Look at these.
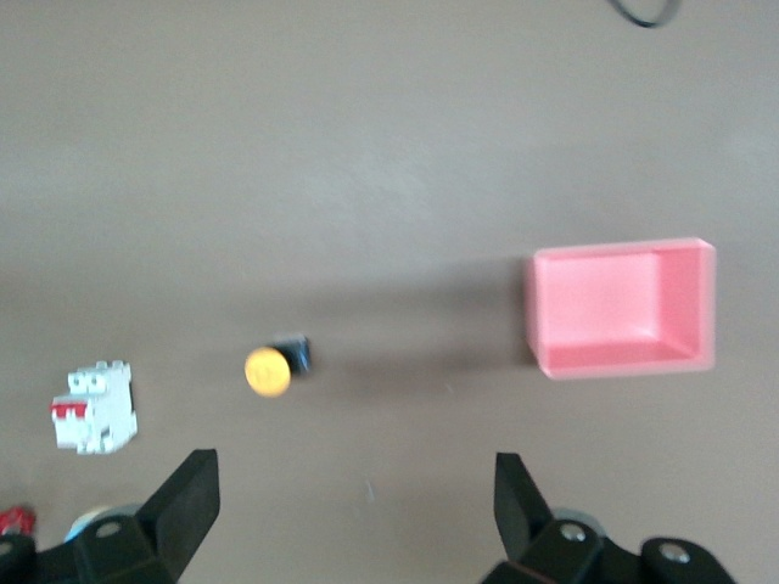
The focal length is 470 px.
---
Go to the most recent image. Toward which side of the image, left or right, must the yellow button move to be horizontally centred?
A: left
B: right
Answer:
B: right
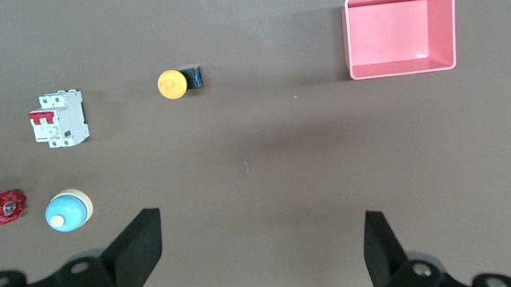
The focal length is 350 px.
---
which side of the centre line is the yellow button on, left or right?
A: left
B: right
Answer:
A: left
